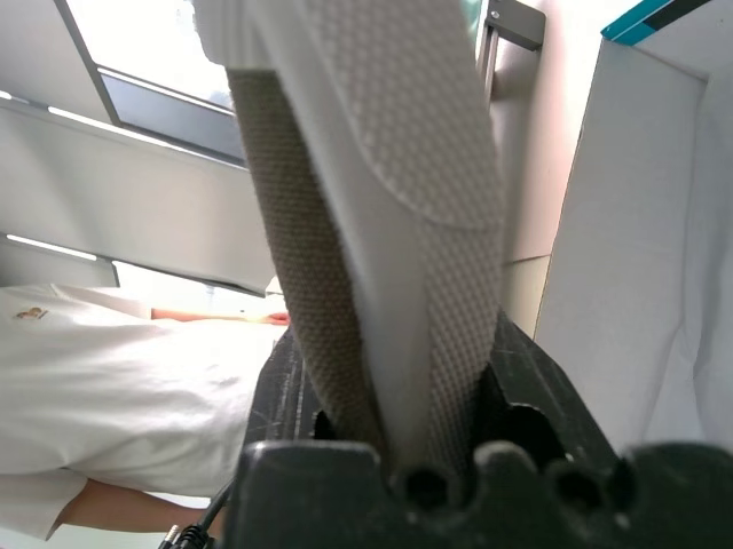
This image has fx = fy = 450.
- the point at x=386, y=148 camera range (cm): 6.2
- the point at x=307, y=295 camera distance (cm): 6.2
- range to the point at x=237, y=101 (cm): 6.6
- the point at x=274, y=203 observed depth (cm): 6.4
- the point at x=274, y=112 range from camera (cm): 6.6
- real distance the point at x=307, y=295 to the point at x=274, y=203 (cm): 1.4
- camera-to-point at x=509, y=366 distance (cm): 6.6
